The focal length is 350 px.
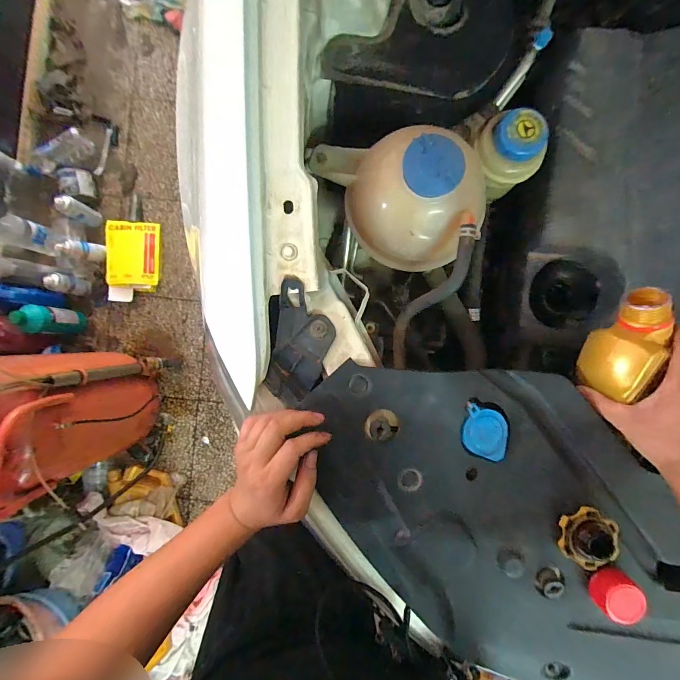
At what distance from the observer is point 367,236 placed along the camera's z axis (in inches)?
16.33

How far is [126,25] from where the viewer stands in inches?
53.79

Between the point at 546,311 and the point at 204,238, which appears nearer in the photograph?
the point at 204,238

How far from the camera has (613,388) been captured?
390 mm

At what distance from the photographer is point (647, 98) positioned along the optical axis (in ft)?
1.440

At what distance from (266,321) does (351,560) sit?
29.0cm

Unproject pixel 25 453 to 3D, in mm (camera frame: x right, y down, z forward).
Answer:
(-732, 264, 812)

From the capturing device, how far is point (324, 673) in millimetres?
414

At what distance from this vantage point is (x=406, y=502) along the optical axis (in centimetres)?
39.5

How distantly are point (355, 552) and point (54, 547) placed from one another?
1.345 meters

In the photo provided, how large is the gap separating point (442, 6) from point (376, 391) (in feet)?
1.475

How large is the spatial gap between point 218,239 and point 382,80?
0.888 feet

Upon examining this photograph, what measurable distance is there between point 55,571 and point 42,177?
142.4 centimetres

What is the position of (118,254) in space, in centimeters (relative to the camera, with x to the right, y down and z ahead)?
(-84.4, -32.5, 133.2)

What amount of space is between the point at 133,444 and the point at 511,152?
145.4 cm

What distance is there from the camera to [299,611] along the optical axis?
45.3 centimetres

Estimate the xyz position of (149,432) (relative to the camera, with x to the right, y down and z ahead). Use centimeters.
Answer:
(-72.9, 35.5, 134.0)

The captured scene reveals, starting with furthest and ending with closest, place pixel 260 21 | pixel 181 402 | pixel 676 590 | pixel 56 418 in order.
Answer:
pixel 181 402, pixel 56 418, pixel 676 590, pixel 260 21

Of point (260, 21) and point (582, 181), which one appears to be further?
point (582, 181)

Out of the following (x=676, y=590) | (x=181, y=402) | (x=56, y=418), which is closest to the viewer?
(x=676, y=590)

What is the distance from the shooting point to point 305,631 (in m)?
0.440

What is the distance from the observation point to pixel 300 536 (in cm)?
50.2

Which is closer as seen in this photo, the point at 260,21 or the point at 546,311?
the point at 260,21
